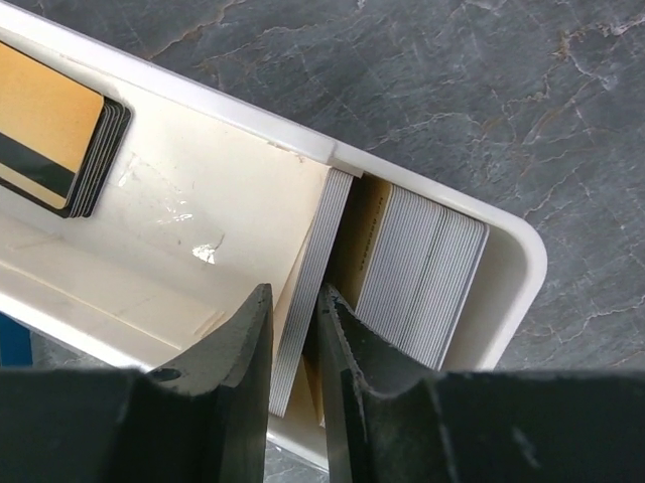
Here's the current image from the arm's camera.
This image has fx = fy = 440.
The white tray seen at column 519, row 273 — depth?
0.127 m, roughly.
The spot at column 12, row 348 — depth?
0.204 m, roughly.
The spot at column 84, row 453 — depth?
0.029 m, roughly.
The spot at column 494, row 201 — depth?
0.183 m, roughly.
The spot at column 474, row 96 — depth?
0.177 m, roughly.
